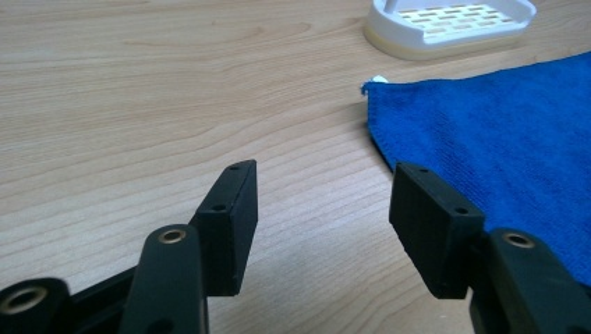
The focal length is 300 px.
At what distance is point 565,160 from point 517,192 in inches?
2.09

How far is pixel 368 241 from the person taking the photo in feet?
0.45

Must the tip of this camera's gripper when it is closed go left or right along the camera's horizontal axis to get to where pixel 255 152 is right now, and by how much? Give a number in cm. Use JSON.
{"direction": "left", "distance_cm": 3.1}

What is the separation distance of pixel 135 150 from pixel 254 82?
0.274 feet

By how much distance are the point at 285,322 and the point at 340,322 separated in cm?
2.1

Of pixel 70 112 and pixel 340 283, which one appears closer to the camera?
pixel 340 283

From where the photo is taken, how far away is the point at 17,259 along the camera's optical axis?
0.367ft

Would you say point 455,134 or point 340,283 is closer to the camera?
point 340,283

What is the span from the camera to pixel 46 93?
16.6 centimetres

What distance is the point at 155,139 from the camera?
155 mm

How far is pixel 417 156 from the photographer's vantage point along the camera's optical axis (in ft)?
0.55

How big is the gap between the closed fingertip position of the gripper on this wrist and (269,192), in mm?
38

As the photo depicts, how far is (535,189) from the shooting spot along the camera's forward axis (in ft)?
0.54

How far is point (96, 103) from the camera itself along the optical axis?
0.17 meters

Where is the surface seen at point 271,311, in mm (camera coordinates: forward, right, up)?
(112, -9, -54)

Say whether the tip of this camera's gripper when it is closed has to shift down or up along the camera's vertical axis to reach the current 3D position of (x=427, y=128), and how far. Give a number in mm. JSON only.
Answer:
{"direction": "up", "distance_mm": 31}

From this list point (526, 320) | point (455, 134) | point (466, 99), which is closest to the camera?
point (526, 320)

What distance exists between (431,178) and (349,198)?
6.6cm

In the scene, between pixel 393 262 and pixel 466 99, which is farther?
pixel 466 99

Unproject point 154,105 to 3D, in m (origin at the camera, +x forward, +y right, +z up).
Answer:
(0.171, -0.080, 0.035)

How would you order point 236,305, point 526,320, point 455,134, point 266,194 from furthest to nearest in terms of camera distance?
1. point 455,134
2. point 266,194
3. point 236,305
4. point 526,320

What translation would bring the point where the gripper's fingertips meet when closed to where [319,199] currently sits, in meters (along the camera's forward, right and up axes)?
(0.032, 0.002, -0.008)

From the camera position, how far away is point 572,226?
0.15 metres

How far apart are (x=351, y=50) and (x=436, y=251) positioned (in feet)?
0.65

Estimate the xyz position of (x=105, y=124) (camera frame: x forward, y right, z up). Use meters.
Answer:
(0.157, -0.100, 0.022)

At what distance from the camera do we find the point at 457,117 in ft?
0.63

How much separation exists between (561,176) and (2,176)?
0.939 feet
